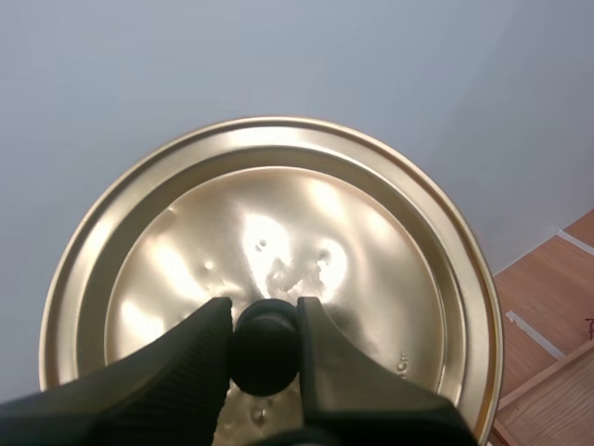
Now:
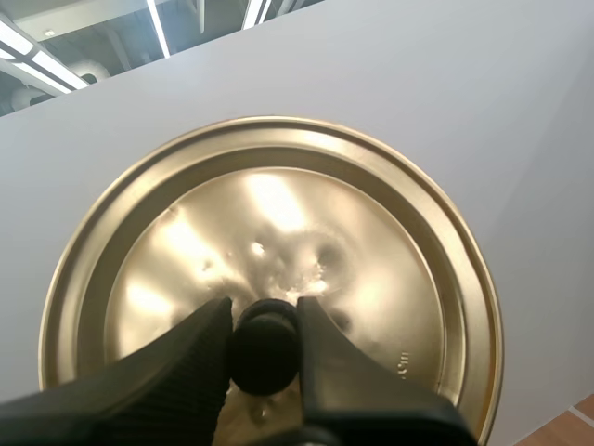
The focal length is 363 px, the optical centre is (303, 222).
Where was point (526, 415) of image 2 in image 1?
[513, 246]
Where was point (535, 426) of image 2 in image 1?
[518, 255]
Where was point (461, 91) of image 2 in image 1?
out of view
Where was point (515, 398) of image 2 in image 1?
[507, 229]
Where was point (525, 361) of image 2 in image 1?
[528, 186]
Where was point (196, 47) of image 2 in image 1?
out of view
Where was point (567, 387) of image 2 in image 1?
[561, 212]
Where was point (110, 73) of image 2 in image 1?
out of view
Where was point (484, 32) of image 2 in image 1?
out of view
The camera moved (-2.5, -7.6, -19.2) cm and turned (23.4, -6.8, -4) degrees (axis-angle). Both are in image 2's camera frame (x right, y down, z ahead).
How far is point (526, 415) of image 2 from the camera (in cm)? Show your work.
Match in image 1: (513, 246)
Lens distortion: small
Without the rotation = (513, 246) rotated by (-23.4, 6.8, 4) degrees = (602, 440)
Parallax in x = 602 - 526 = 76 px
Pixels from centre = 602 - 303 = 299 px
Depth = (focal length · move right - pixels from centre · move ahead) / parallax = (363 · (-2.5) - 299 · (-19.2)) / 76 = (-907.5 - (-5740.8)) / 76 = 4833.3 / 76 = 63.6 cm
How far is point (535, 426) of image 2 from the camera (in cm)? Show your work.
Match in image 1: (518, 255)
Lens distortion: small
Without the rotation = (518, 255) rotated by (-23.4, 6.8, 4) degrees = (612, 453)
Parallax in x = 612 - 535 = 77 px
Pixels from centre = 612 - 303 = 309 px
Depth = (focal length · move right - pixels from centre · move ahead) / parallax = (363 · (-2.5) - 309 · (-19.2)) / 77 = (-907.5 - (-5932.8)) / 77 = 5025.3 / 77 = 65.3 cm
